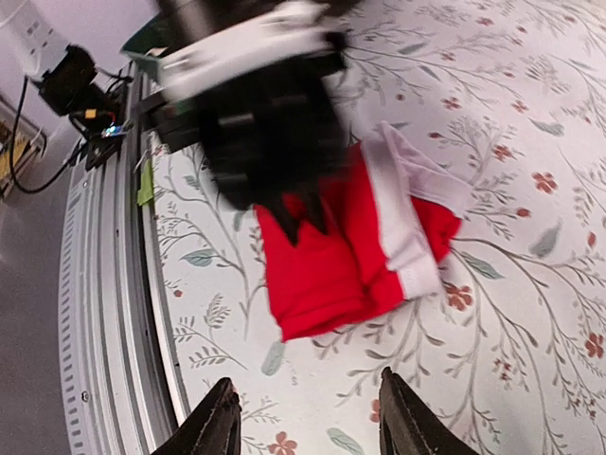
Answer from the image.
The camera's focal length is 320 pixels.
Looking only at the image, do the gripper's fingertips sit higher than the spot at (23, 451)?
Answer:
yes
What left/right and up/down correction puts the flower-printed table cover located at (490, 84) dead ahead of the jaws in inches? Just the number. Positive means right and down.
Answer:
5.9, -3.9
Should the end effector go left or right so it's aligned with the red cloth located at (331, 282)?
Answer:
right
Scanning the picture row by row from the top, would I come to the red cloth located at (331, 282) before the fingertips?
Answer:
yes
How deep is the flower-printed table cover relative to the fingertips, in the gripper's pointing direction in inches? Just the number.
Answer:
7.0
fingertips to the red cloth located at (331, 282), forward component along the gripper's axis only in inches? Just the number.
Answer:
2.7
